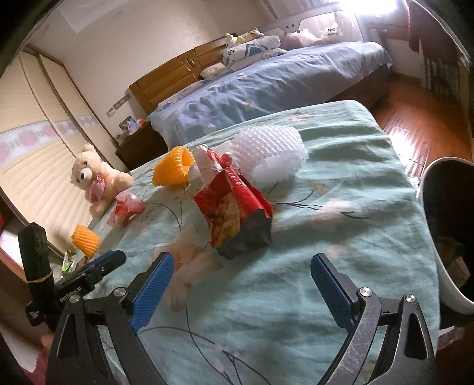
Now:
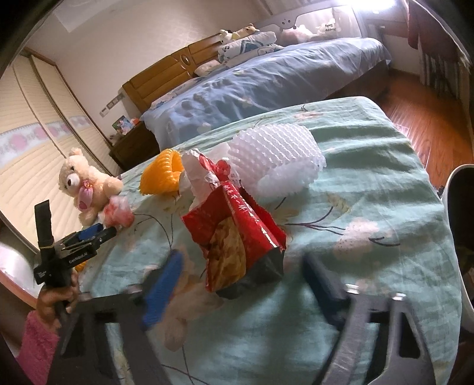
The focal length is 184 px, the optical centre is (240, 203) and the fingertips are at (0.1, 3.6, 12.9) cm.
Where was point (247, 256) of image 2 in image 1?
[241, 218]
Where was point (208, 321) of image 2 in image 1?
[208, 283]
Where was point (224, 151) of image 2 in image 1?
[227, 147]
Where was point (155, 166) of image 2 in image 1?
[167, 160]
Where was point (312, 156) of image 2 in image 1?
[296, 149]
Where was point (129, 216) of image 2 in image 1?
[141, 205]
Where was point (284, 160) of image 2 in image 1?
[273, 152]
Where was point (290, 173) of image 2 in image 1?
[278, 163]
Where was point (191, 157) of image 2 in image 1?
[200, 150]
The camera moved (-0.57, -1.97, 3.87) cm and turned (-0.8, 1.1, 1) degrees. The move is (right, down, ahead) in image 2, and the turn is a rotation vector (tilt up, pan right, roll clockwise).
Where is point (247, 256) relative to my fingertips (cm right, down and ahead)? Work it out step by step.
In image 1: (241, 218)
Lens distortion: small
With the camera's turn undone = (241, 218) rotated by (0.8, -1.1, -1) degrees = (238, 215)
Disparity in y = 215 - 256 = -41 px
Pixels from centre = 215 - 203 = 12 px
Depth = (focal length × move down - pixels from centre × move ahead) / disparity = (184 × (-1.97) - 12 × 3.87) / (-41) = (-362.48 - 46.44) / (-41) = -408.92 / (-41) = 10.0 cm
Right of the camera = (x - centre x) × depth / focal length = (247 - 240) × 10.0 / 184 = 0.4 cm
Down from the camera = (y - centre y) × depth / focal length = (256 - 203) × 10.0 / 184 = 2.9 cm
Offset = (right, down, depth) - fingertips = (0.4, 2.9, 10.0) - (0.1, 3.6, 12.9) = (0.3, -0.7, -2.9) cm
Between the fingers? maybe
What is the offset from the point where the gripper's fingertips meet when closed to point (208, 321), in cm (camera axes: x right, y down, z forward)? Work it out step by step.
In image 1: (208, 283)
Lens distortion: too large to triangulate
Depth ≈ 12.0 cm
Right of the camera ≈ -2.5 cm
Down from the camera ≈ 9.1 cm
Offset = (right, down, depth) - fingertips = (-2.5, 9.1, 12.0) - (0.1, 3.6, 12.9) = (-2.6, 5.5, -0.9) cm
Between the fingers? no
